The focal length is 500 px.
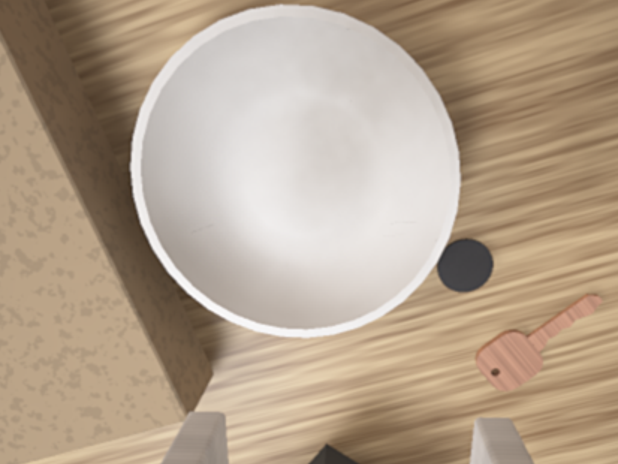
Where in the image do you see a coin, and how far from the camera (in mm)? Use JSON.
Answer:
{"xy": [464, 265], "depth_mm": 190}

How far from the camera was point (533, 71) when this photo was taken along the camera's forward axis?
174 millimetres

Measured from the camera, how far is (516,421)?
0.207m

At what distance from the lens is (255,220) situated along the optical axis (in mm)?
192

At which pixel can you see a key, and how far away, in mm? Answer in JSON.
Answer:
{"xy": [525, 349], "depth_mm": 195}

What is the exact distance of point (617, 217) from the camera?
182mm

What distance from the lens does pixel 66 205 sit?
0.543ft

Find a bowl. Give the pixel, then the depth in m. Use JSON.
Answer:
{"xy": [295, 171], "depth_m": 0.186}

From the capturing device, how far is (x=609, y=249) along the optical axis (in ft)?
0.607

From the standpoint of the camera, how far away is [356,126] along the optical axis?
0.591 feet

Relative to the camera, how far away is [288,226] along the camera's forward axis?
0.191m
